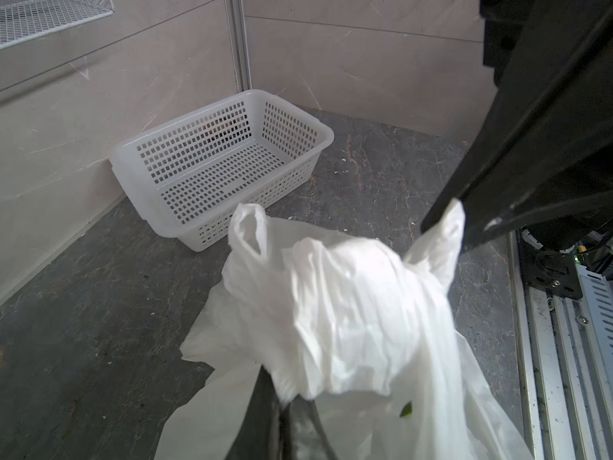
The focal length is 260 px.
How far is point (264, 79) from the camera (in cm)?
79.5
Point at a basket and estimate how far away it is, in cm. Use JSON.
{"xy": [238, 152], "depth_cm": 61.5}
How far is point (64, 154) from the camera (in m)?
0.438
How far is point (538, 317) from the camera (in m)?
0.364
